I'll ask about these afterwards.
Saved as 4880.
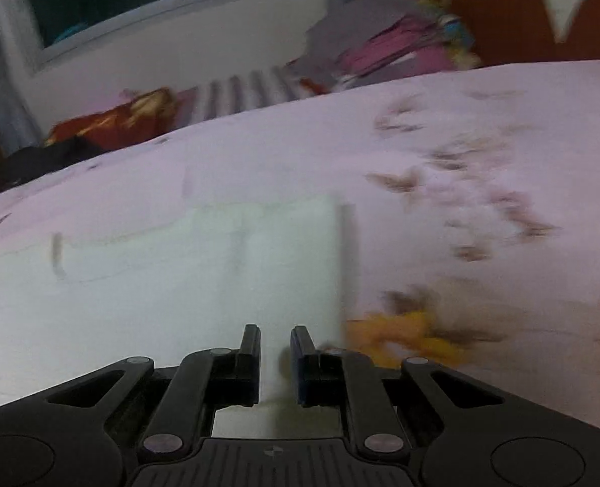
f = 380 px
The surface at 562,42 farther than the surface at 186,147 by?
0.345m.

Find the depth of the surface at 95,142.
1.120m.

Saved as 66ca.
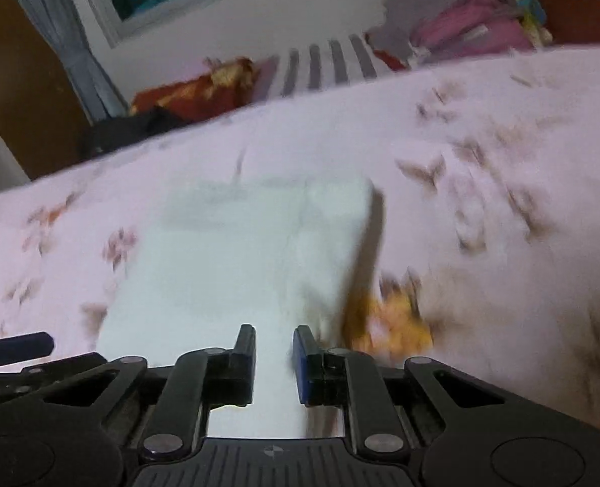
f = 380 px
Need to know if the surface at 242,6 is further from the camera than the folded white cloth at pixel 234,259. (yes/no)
Yes.

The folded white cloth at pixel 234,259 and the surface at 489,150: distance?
0.264m.

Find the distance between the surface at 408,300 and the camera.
0.249m.

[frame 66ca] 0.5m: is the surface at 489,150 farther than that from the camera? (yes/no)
No.

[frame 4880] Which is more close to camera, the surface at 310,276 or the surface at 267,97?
The surface at 310,276.

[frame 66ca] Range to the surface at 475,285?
0.240m.

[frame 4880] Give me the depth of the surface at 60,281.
0.295m.

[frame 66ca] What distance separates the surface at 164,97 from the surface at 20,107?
1.426m.

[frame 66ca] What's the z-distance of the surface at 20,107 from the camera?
1.916m.

